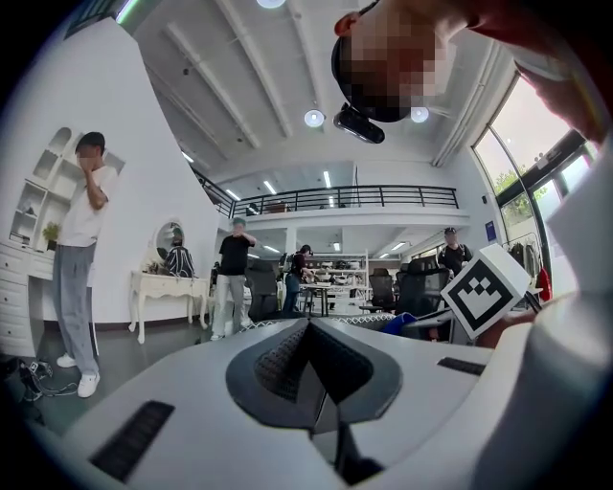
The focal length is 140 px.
point-to-point distance the spot at (404, 183)–the spot at (230, 149) (cm) ... 739
the spot at (310, 112) depth (cm) ... 303
distance camera to the spot at (230, 149) (cm) ... 554
farther object (the spot at (408, 203) | the spot at (237, 125)) ... spot at (237, 125)
the spot at (404, 183) distance from lens (cm) ... 414
the spot at (218, 124) camera distance (cm) ... 424
true distance the spot at (408, 203) to the spot at (218, 124) (cm) ... 755
